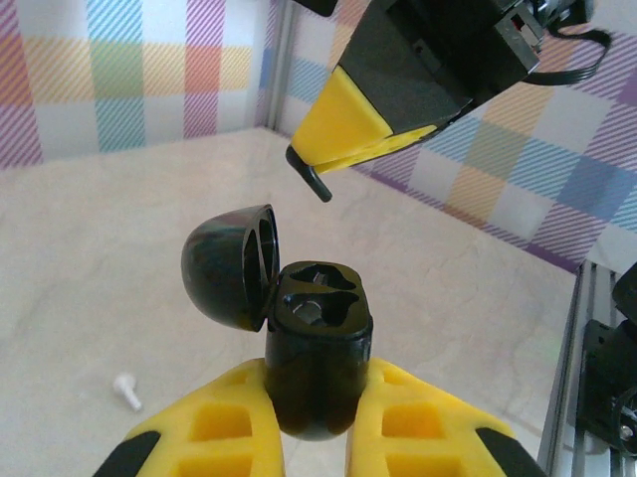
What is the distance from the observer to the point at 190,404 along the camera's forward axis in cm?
6.7

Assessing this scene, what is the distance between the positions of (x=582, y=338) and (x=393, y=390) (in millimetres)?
539

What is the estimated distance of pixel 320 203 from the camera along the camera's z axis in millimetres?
654

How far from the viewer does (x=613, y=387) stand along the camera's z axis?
1.334ft

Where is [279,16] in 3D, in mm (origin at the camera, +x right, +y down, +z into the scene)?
(-73, -488, 845)

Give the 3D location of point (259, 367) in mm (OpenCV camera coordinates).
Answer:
(-11, 27, 82)

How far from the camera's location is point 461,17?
6.19 inches

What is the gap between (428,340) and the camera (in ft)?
1.40

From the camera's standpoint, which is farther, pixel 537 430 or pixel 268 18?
pixel 268 18

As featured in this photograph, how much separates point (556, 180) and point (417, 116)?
0.65m

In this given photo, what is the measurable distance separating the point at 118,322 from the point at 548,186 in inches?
27.73

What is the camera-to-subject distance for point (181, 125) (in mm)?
777

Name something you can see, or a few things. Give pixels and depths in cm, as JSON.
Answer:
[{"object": "black charging case", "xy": [318, 338], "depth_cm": 6.5}, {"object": "domed lid", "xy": [224, 268], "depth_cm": 6.8}]

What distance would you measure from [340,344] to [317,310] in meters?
0.02

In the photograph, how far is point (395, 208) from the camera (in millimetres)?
702

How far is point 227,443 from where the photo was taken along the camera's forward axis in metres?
0.06

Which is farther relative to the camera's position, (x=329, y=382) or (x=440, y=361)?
(x=440, y=361)

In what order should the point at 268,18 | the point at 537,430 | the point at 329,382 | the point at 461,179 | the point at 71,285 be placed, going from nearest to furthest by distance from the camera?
1. the point at 329,382
2. the point at 537,430
3. the point at 71,285
4. the point at 461,179
5. the point at 268,18
